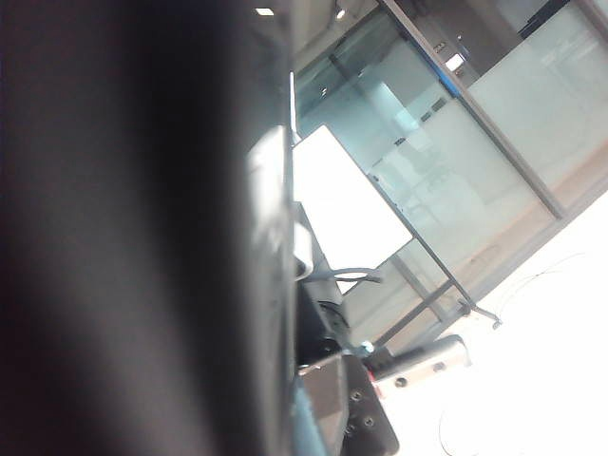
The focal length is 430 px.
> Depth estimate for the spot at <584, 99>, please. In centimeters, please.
287.4
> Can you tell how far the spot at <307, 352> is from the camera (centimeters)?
22.6
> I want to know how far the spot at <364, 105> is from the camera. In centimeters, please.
307.8
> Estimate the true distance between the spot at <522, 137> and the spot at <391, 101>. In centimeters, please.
91.2
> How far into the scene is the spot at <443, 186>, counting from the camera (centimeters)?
298.8
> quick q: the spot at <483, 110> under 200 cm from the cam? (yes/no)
No
